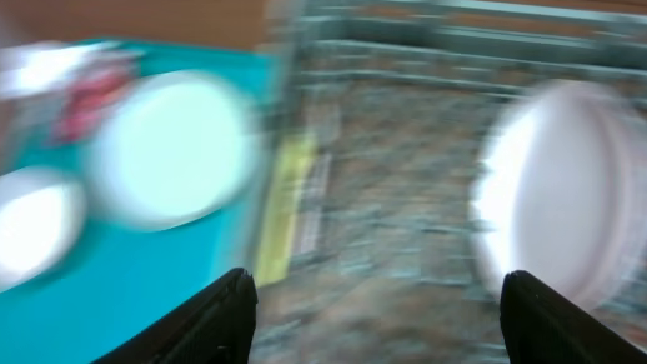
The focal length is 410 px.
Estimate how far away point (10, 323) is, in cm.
42.5
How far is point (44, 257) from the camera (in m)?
0.430
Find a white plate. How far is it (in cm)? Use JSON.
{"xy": [176, 143], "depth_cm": 47.6}
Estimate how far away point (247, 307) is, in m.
0.092
